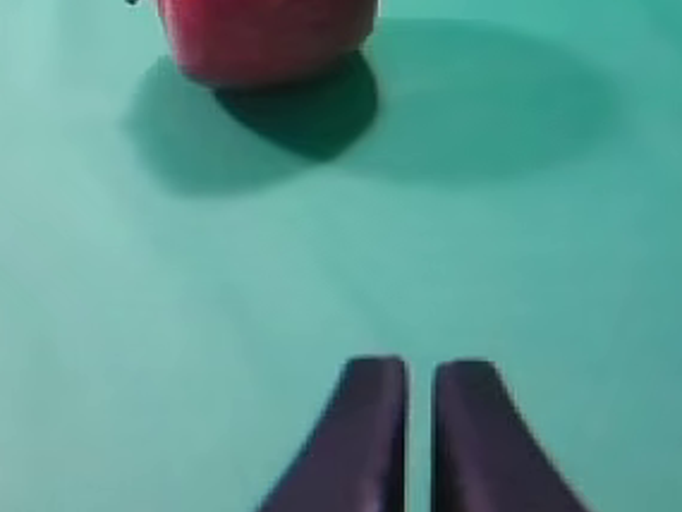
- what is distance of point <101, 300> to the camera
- 33.4 centimetres
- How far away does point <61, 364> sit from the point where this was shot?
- 31.9 centimetres
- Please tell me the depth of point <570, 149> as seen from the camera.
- 36.4 centimetres
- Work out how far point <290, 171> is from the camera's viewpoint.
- 36.8 centimetres
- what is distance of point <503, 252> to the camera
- 33.4 centimetres
